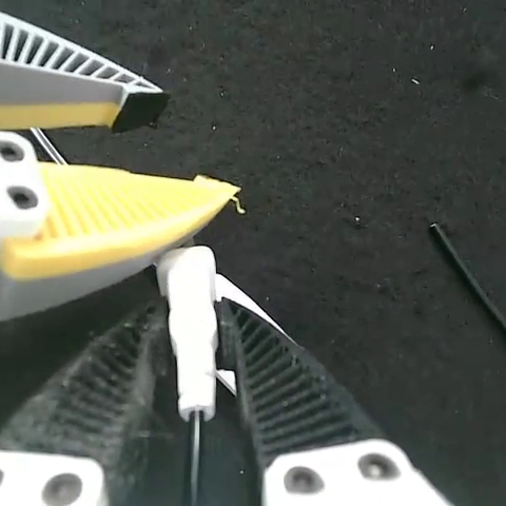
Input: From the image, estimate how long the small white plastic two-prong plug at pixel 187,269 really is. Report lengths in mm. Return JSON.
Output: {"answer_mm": 41}
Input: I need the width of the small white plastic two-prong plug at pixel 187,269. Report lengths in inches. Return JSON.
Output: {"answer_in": 0.4}
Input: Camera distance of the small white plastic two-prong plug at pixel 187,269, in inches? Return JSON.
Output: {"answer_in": 4.7}
